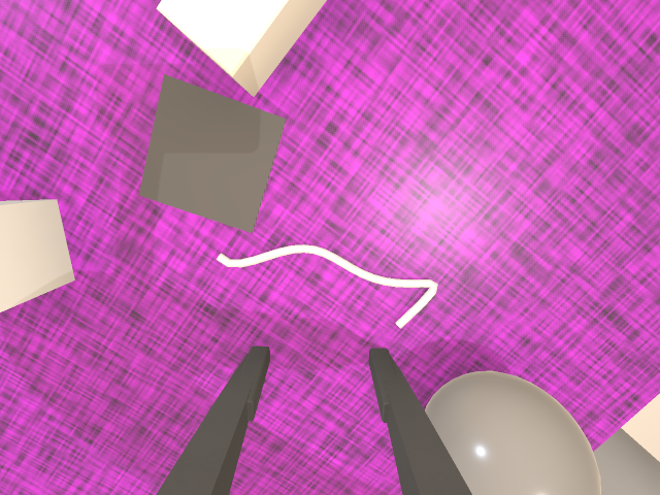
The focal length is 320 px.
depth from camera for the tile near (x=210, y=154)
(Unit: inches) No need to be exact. 5 inches
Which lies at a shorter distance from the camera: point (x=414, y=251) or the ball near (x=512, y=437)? the ball near (x=512, y=437)
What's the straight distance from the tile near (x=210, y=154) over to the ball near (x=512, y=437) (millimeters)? 159 millimeters
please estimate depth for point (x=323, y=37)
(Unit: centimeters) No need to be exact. 13 centimeters
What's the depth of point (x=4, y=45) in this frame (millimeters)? 132 millimeters
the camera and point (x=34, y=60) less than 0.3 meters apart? yes
